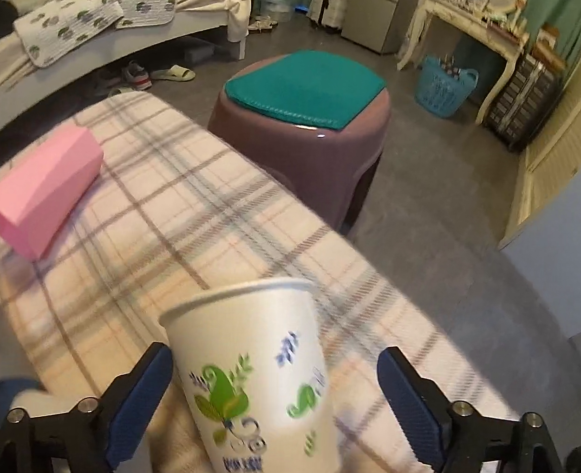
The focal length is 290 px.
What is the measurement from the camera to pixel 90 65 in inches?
32.23

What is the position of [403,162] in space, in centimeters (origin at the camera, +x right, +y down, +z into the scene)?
(48.0, -32.4, 112.8)

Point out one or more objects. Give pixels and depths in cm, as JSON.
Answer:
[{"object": "pink cup", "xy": [44, 188], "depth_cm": 13.3}]

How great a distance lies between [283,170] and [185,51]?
146.4 cm

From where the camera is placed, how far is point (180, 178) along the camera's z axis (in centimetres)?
20.4

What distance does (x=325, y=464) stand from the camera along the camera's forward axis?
0.081 metres

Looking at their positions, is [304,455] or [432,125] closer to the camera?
[304,455]

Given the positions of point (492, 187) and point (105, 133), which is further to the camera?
point (492, 187)

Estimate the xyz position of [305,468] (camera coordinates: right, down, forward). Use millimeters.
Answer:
(7, 80, 76)

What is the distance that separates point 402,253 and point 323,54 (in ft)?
2.067

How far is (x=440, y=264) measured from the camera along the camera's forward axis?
0.872 m

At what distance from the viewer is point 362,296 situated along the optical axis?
172 millimetres

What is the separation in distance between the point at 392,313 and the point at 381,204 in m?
0.852

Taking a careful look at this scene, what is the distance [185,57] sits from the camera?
1.323 metres

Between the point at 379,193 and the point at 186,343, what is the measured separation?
0.988 metres

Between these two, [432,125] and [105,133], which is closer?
[105,133]

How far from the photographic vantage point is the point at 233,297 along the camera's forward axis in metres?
0.093

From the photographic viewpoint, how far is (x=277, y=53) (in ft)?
5.159
